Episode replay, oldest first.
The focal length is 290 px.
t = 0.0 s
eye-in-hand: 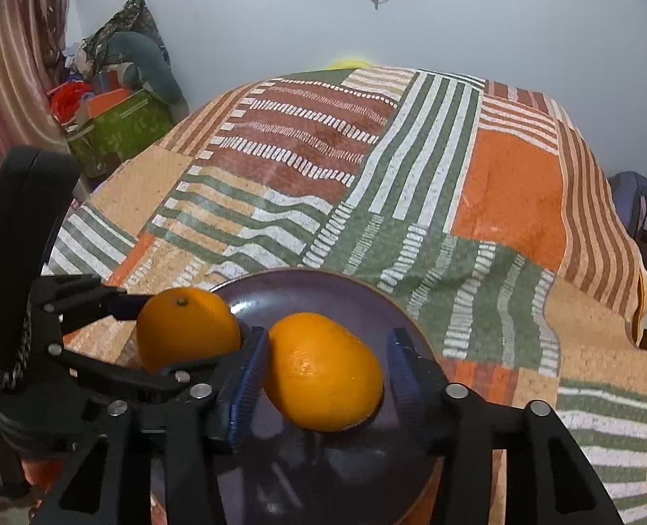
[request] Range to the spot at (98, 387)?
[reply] 82 millimetres
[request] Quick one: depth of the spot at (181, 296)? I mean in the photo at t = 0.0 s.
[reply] 156 millimetres
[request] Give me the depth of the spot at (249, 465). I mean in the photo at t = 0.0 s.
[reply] 133 millimetres
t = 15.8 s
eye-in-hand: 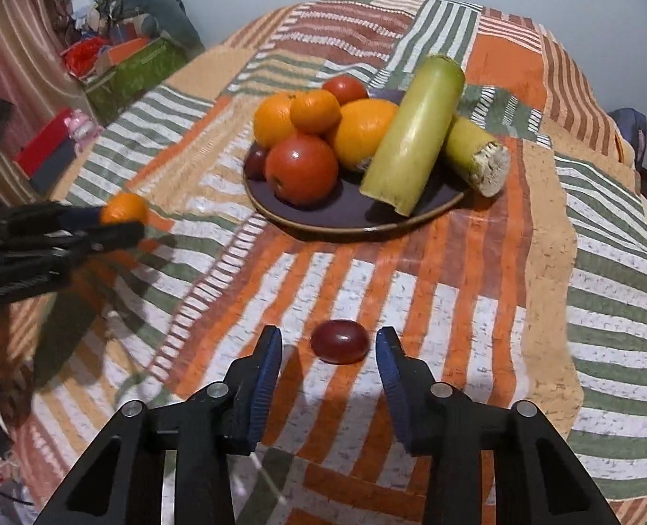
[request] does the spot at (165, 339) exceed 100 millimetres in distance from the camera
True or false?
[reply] true
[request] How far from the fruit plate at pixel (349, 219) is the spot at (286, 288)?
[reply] 58 millimetres
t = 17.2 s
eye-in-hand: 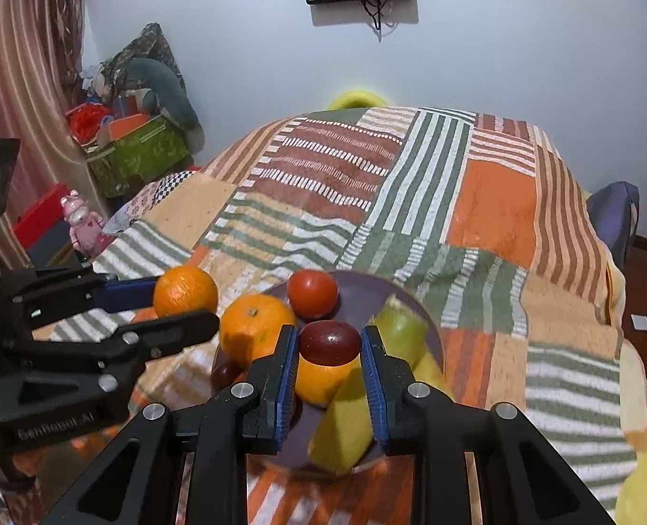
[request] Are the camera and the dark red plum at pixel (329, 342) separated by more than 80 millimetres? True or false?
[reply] true
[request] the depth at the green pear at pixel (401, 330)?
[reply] 161 millimetres
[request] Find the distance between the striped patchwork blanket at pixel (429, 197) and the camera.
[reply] 360 millimetres
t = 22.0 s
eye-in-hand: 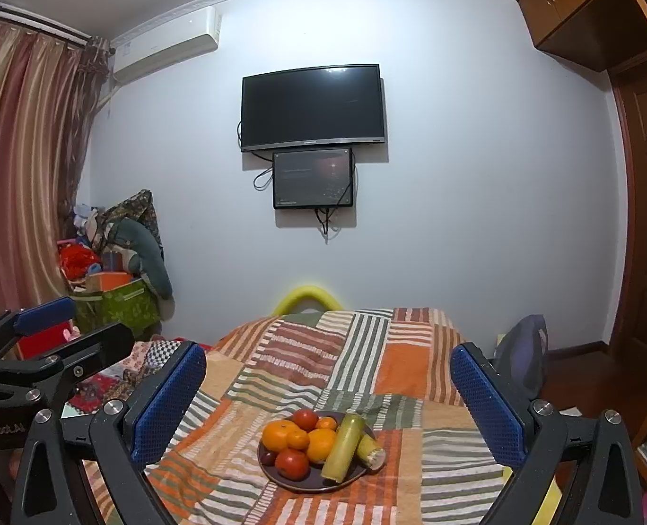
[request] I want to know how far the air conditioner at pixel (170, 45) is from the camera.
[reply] 1244 millimetres
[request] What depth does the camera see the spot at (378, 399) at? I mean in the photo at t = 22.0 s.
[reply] 547 millimetres
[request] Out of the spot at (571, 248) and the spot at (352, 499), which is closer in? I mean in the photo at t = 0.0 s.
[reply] the spot at (352, 499)
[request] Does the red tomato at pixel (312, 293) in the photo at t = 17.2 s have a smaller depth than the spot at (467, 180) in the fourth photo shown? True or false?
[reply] true
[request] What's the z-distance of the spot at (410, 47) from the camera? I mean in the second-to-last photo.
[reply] 857 millimetres
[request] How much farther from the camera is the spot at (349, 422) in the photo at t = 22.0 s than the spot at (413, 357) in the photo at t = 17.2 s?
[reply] 227 millimetres
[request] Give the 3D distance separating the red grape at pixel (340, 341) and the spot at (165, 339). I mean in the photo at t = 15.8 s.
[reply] 107 millimetres
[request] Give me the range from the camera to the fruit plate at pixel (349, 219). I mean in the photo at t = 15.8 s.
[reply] 180 millimetres
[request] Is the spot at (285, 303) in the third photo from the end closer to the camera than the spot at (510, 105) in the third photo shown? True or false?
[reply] true
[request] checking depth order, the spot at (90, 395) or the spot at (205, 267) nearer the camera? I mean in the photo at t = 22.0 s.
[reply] the spot at (90, 395)
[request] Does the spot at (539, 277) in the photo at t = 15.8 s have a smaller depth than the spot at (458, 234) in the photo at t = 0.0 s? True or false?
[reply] true
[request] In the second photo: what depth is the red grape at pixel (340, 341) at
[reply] 127 millimetres
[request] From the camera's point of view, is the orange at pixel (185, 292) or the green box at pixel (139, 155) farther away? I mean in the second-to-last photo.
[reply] the green box
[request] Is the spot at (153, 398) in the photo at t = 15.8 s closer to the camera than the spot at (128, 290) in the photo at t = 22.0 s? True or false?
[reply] true
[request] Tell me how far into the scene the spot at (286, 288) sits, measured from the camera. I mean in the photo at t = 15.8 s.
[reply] 163 millimetres
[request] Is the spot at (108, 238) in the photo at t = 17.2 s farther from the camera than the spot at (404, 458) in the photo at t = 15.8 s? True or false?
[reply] true
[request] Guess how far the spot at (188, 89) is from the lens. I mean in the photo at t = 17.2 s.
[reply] 1235 millimetres
